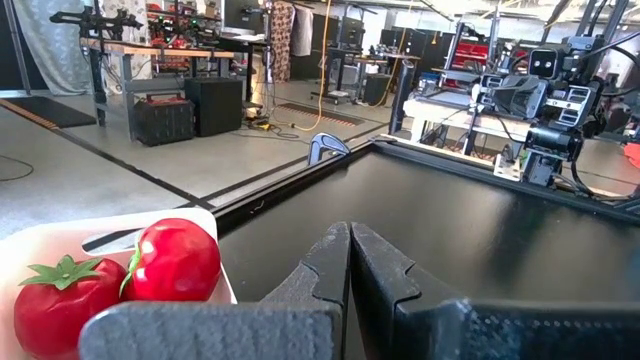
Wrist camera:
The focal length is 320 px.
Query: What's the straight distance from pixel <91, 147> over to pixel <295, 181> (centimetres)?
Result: 302.1 centimetres
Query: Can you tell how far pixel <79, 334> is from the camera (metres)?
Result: 0.184 metres
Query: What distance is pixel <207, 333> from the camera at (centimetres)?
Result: 3.5 centimetres
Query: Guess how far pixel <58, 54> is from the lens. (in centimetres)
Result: 368.0 centimetres
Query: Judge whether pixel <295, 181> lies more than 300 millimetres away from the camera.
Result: yes
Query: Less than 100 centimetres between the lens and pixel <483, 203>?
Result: yes
